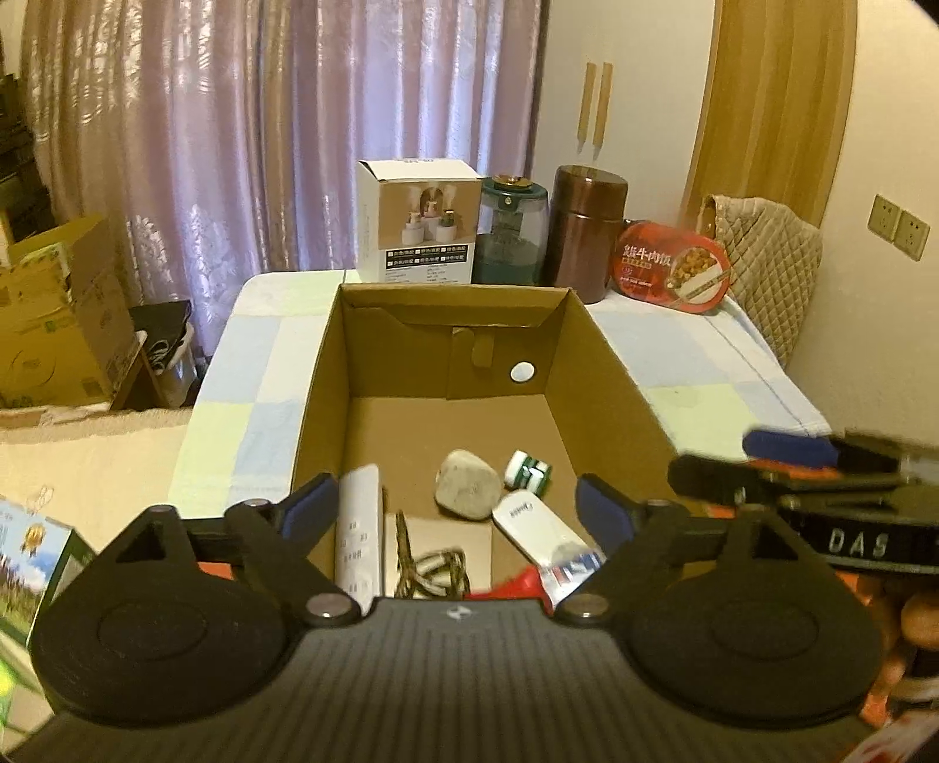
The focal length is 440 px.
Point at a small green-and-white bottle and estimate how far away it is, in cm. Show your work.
Position in the image: (529, 468)
Edges: (506, 466), (548, 485)
Size in the image = √((548 − 506)² + (485 − 466)²) = 46 px
Physical size ≈ 3.9 cm
Distance from the camera = focal length × physical size / size in the image = 440 × 3.9 / 46 = 37.3 cm
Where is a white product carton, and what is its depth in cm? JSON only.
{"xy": [417, 229], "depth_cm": 51.2}
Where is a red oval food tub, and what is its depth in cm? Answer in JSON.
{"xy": [672, 266], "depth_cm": 63.5}
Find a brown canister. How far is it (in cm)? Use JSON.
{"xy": [587, 231], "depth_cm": 58.6}
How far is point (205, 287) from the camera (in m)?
1.413
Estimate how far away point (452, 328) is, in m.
0.398
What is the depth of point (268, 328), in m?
0.525
